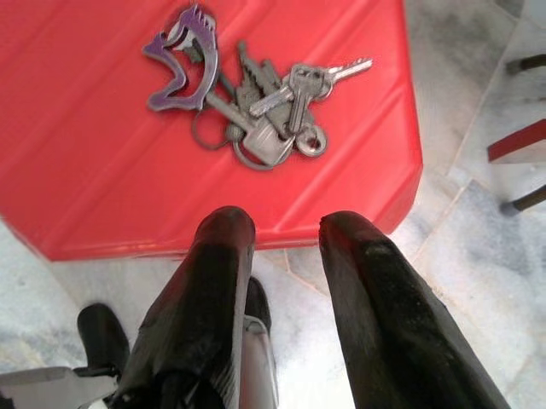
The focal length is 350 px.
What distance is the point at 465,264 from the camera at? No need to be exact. 65 centimetres
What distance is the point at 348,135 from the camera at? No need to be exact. 22 centimetres
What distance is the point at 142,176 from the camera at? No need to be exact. 22 centimetres
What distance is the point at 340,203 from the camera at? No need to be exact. 21 centimetres
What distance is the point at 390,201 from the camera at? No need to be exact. 22 centimetres
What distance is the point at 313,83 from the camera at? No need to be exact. 21 centimetres
